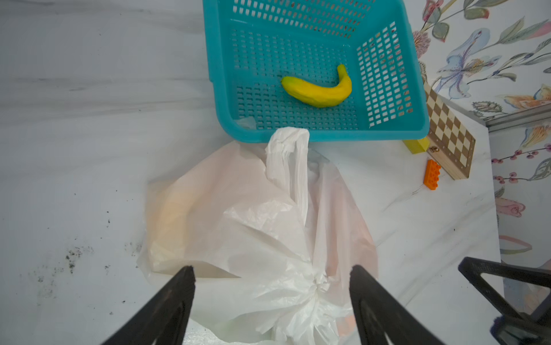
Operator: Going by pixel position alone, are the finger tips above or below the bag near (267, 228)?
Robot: Below.
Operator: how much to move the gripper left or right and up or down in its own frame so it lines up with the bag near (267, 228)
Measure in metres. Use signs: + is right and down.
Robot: -0.003, 0.038
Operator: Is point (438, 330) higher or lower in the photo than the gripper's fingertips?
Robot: Lower.
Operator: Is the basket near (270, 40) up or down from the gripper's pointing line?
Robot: up
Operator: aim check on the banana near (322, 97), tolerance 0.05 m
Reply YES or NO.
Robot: NO.
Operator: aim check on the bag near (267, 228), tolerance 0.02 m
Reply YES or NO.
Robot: NO.
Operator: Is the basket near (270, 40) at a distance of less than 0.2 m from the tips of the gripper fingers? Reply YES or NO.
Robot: NO.
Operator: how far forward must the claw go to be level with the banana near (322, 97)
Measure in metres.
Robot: 0.294
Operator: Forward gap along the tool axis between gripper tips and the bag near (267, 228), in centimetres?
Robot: 7.4
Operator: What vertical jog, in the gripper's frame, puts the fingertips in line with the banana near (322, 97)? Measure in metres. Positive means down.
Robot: -0.038
